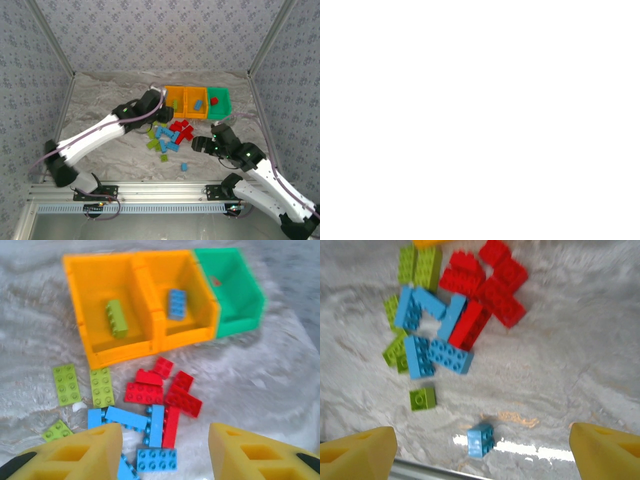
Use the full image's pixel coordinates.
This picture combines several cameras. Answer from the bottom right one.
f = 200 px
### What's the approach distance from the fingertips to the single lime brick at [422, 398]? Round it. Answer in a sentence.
The single lime brick at [422, 398] lies ahead of the gripper tips, along the gripper axis, by 0.16 m.

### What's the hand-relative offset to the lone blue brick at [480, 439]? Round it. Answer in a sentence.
Seen from the gripper's frame, the fingertips reach the lone blue brick at [480, 439] by moving 0.00 m to the left, 0.11 m down and 0.10 m forward.

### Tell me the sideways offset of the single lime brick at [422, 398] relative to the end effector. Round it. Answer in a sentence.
Measured sideways from the fingers, the position of the single lime brick at [422, 398] is 0.08 m to the left.

